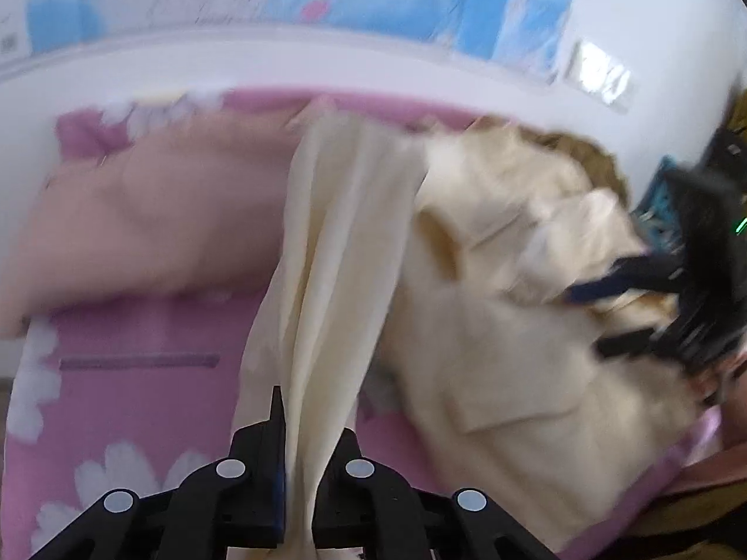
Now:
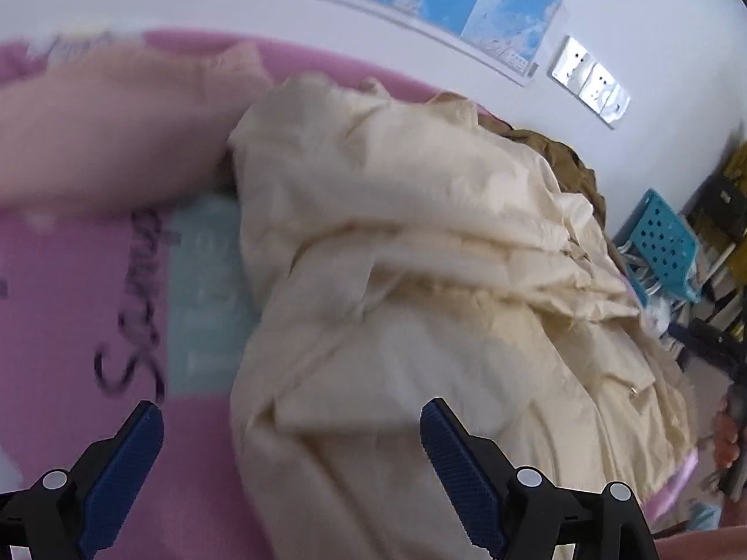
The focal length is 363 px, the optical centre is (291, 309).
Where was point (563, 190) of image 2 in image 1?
[591, 186]
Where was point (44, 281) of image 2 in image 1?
[242, 347]
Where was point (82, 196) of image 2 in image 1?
[255, 274]
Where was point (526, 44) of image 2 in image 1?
[546, 55]
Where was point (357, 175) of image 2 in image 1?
[467, 242]
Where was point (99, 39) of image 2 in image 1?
[178, 103]
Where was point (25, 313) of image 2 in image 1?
[236, 377]
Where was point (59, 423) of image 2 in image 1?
hidden
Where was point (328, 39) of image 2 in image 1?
[384, 81]
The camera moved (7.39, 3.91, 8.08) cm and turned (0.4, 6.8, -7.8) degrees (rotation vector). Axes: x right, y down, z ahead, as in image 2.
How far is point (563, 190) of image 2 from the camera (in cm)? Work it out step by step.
In image 1: (591, 186)
Lens distortion: too large to triangulate
Depth: about 42.1 cm
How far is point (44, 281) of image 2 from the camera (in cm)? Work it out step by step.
In image 1: (242, 347)
Lens distortion: too large to triangulate
Depth: about 17.6 cm
